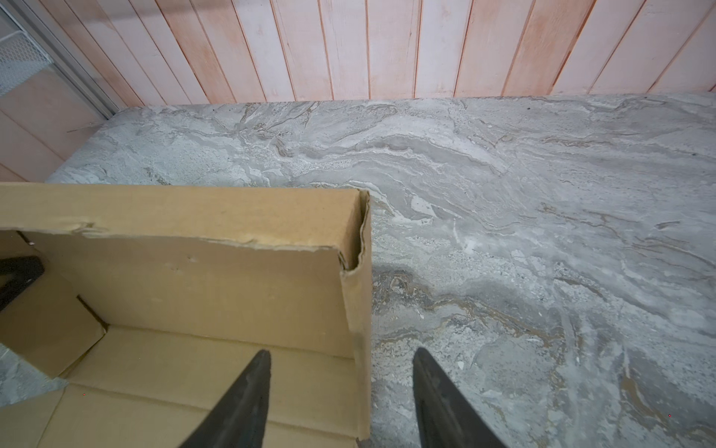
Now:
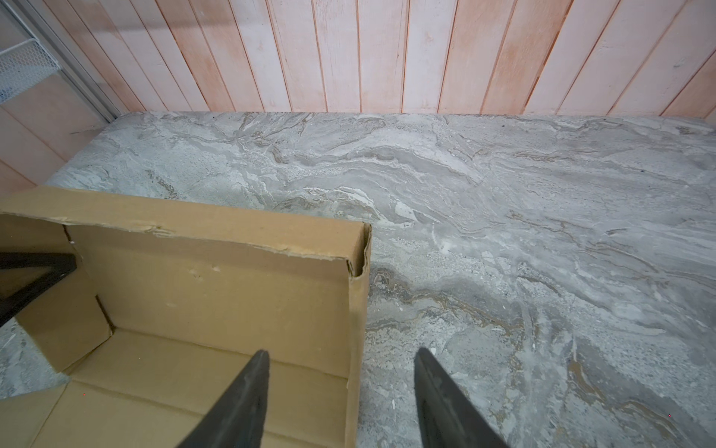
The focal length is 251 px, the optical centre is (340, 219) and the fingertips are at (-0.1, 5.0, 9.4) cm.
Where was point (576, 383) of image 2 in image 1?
[631, 403]
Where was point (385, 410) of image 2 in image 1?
[409, 434]
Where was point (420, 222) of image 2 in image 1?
[440, 218]
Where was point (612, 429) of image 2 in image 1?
out of view
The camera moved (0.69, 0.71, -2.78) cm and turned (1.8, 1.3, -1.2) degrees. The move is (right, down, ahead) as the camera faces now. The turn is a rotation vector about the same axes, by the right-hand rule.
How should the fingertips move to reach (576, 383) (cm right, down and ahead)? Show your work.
Same point in image 1: (631, 403)
Lens distortion: small
Without the rotation = (631, 403) rotated by (-1.8, -1.3, 1.2) degrees = (621, 416)
Shift in x = 621 − 576 = 45 px
Pixels from centre = 621 − 340 = 281 px
Depth = (focal length × move right − pixels from centre × move ahead) / shift = (251 × 0.69 − 281 × (-2.78)) / 45 = (173.19 − (-781.18)) / 45 = 954.37 / 45 = 21.2 cm
Right of the camera ≈ 20.1 cm
Down from the camera ≈ 13.0 cm
Offset = (right, down, depth) − fingertips = (20.1, 13.0, 21.2) − (-0.1, 5.0, 9.4) = (20.2, 8.0, 11.8) cm
Would the fingertips close on that exact spot? no
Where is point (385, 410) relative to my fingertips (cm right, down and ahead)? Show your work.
Same point in image 1: (409, 434)
Lens distortion: small
Without the rotation = (409, 434) rotated by (-1.8, -1.3, 1.2) degrees = (400, 448)
Shift in y = 448 − 410 = 38 px
Pixels from centre = 448 − 219 = 229 px
Depth = (focal length × move down − pixels from centre × move ahead) / shift = (251 × 0.71 − 229 × (-2.78)) / 38 = (178.21 − (-636.62)) / 38 = 814.83 / 38 = 21.4 cm
Right of the camera ≈ 3.9 cm
Down from the camera ≈ 15.3 cm
Offset = (right, down, depth) − fingertips = (3.9, 15.3, 21.4) − (-0.1, 5.0, 9.4) = (4.0, 10.3, 12.0) cm
Would the fingertips close on that exact spot? no
